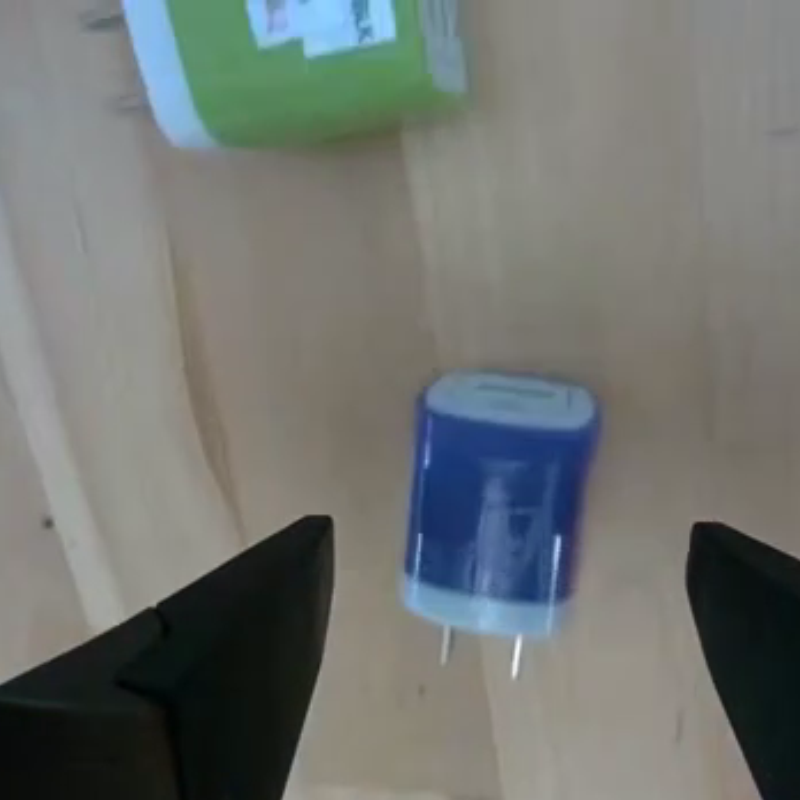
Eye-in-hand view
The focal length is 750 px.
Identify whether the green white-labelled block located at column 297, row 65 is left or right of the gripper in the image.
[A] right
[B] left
[B] left

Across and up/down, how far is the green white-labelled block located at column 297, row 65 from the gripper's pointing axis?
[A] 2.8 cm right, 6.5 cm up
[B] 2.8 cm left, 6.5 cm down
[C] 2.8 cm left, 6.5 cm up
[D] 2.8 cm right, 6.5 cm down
[C] 2.8 cm left, 6.5 cm up

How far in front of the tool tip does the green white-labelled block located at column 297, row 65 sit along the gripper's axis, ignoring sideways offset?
0.5 cm

